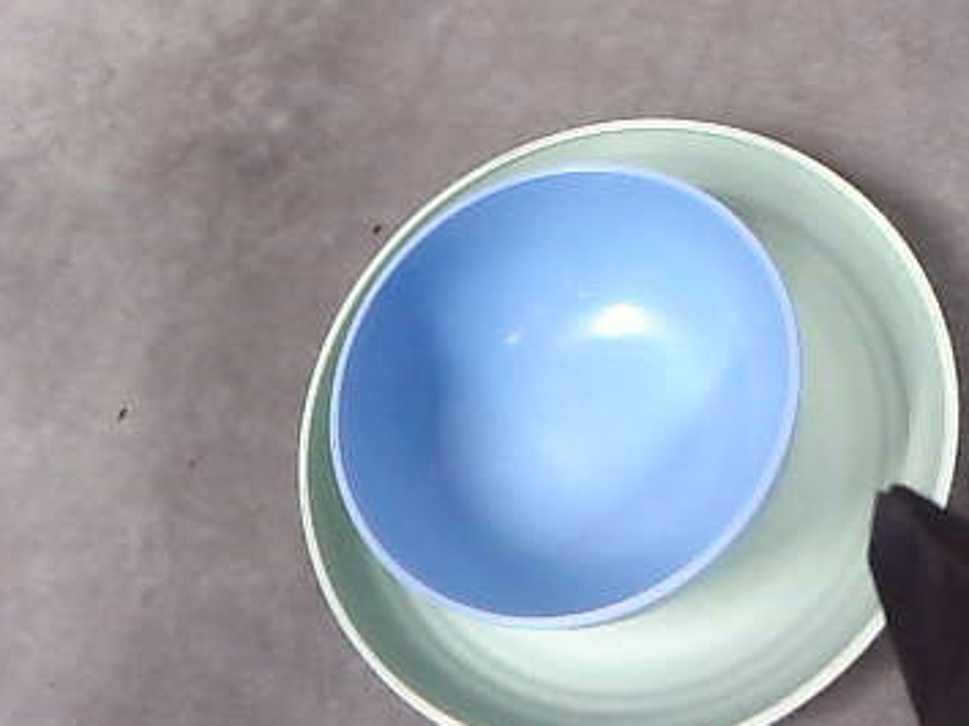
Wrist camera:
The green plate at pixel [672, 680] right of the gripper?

Yes

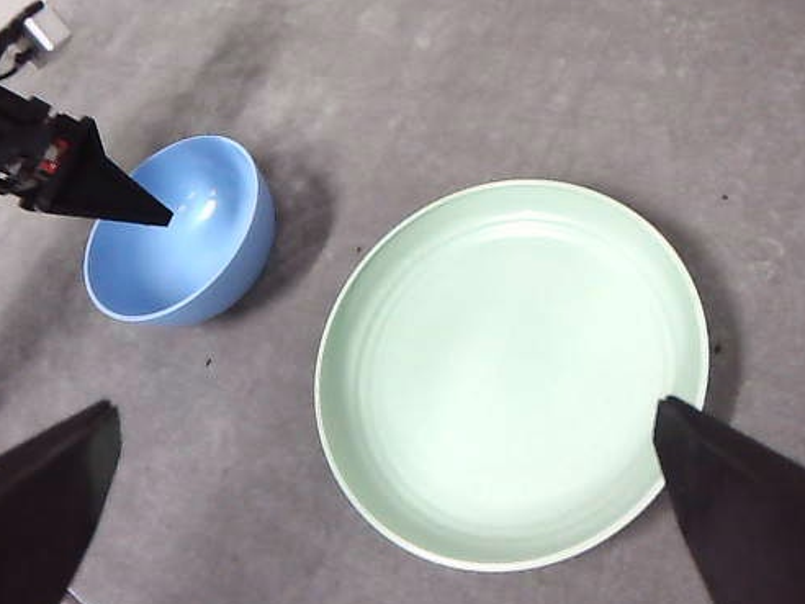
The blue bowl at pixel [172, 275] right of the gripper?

No

